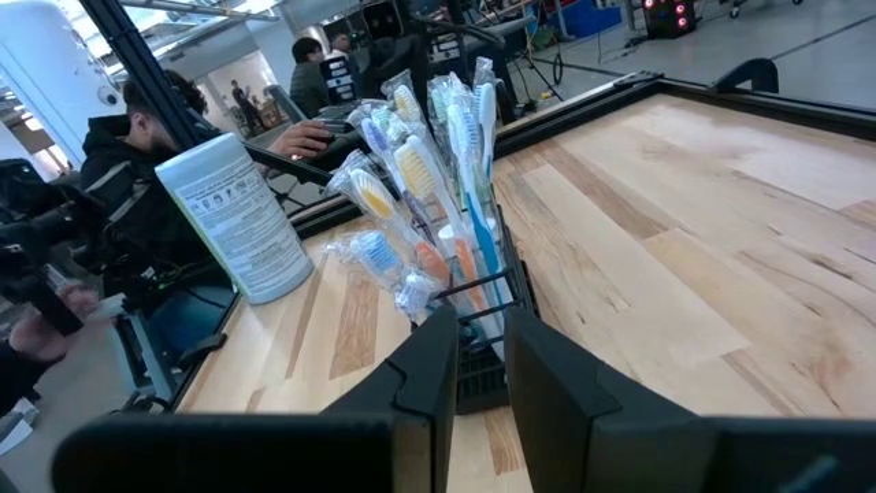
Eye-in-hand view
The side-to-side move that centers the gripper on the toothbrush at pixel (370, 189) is 4.6 centimeters left.
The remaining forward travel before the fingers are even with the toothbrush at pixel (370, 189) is 13.1 centimeters.
